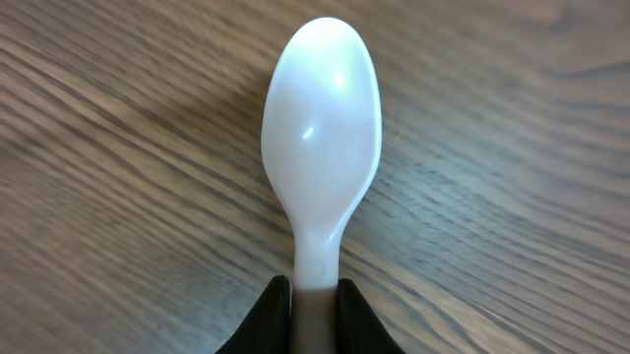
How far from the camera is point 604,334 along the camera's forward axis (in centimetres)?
12.6

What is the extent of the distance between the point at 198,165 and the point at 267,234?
40 millimetres

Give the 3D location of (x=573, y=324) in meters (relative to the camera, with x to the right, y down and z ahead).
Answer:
(0.102, 0.059, 0.126)

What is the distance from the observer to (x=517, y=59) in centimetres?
12.7

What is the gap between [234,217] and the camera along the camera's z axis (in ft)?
0.43

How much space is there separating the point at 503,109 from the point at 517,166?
0.02m

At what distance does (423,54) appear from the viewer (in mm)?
128

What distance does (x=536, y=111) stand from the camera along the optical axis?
0.415 ft

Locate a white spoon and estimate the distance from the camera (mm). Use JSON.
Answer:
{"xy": [323, 147], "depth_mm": 96}

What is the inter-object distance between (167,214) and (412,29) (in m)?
0.13

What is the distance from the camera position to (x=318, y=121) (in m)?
0.10

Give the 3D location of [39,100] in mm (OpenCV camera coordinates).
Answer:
(-117, -33, 134)

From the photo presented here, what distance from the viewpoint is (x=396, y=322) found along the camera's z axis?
0.422 ft

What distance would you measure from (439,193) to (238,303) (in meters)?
0.09

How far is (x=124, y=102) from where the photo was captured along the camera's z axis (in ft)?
0.44
